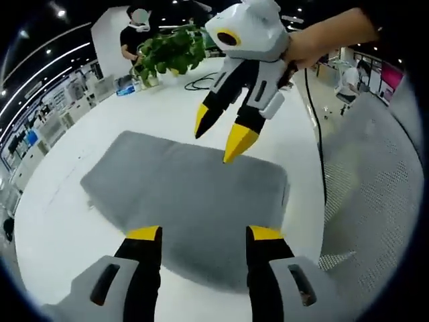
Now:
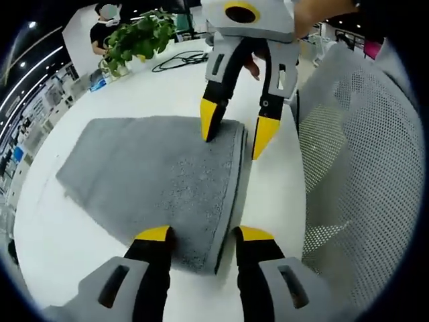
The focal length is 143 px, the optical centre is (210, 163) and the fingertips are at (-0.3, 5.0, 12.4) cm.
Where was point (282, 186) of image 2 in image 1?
[303, 213]
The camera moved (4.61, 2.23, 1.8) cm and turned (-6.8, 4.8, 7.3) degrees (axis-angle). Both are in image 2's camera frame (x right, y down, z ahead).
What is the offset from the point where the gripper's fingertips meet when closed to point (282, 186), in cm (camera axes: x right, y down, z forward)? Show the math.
Same point in image 1: (303, 213)
Lens distortion: too large to triangulate
Estimated depth ≈ 14.3 cm
Right of the camera ≈ 8.1 cm
Down from the camera ≈ 2.6 cm
From the fingertips = (right, down, depth) − fingertips = (8.1, 2.6, 14.3) − (-0.3, 5.0, 12.4) = (8.4, -2.4, 1.9) cm
Would the fingertips close on that exact spot? no
